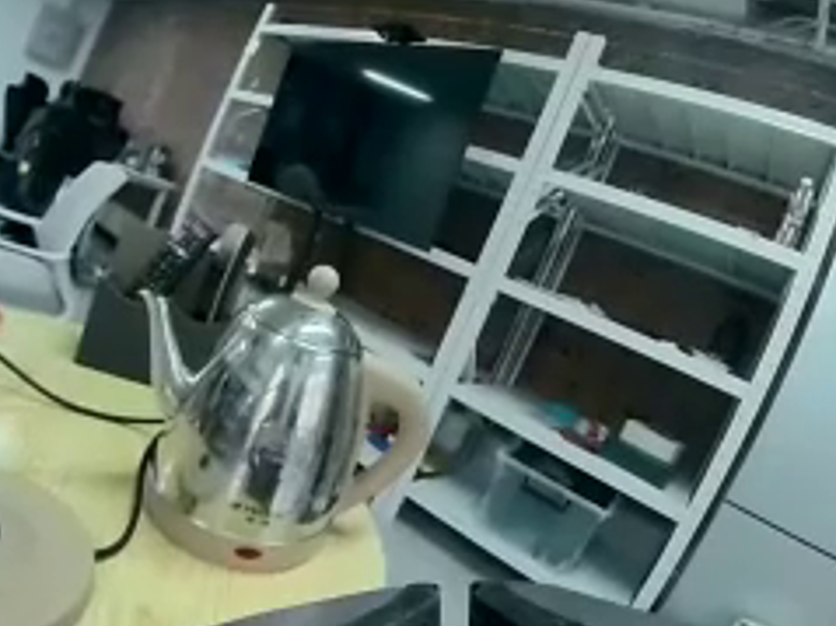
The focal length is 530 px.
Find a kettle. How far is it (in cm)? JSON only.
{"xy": [257, 456], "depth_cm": 35.0}
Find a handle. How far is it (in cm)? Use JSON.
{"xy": [383, 386], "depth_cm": 42.6}
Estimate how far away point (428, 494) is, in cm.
192.0
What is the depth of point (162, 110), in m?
4.141
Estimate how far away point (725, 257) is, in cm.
173.7
